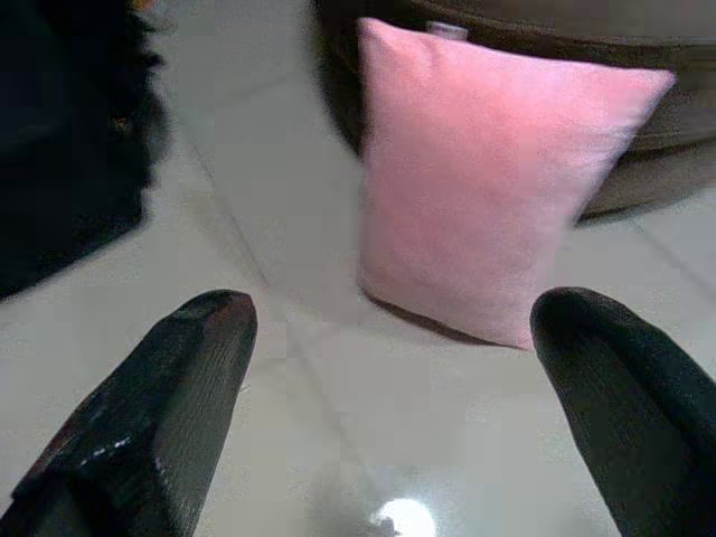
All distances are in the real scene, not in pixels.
distance from the spot at pixel x=559, y=81 to the spot at pixel x=167, y=386 is roughly 0.44m
distance from the spot at pixel x=511, y=132 to the spot at pixel x=632, y=436 is roughly 0.39m
distance from the spot at pixel x=272, y=233 to the spot at pixel x=442, y=90 is roughly 0.42m
